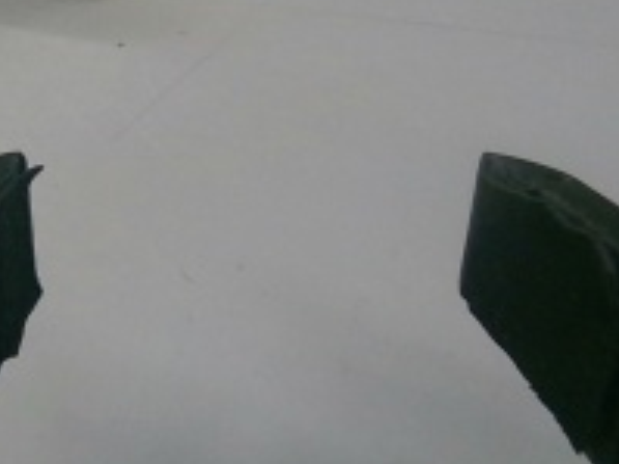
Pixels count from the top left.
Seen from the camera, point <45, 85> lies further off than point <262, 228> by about 6.7 centimetres.
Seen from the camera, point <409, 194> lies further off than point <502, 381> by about 5.1 centimetres.
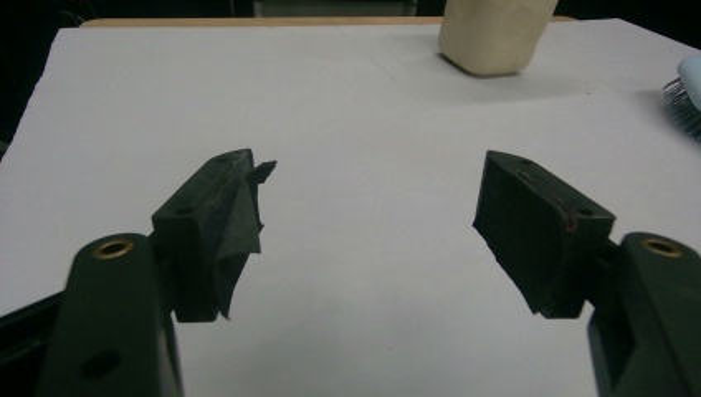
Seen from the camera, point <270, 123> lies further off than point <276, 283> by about 9.8 centimetres.
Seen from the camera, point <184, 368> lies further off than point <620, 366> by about 6.3 centimetres.
